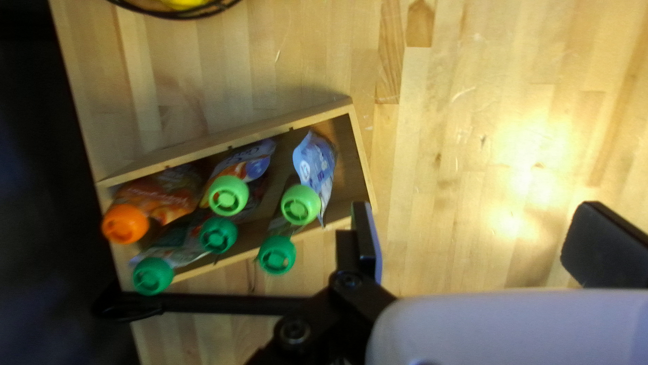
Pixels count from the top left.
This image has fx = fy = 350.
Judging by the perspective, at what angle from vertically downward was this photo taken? roughly 22°
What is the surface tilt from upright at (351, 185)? roughly 90°
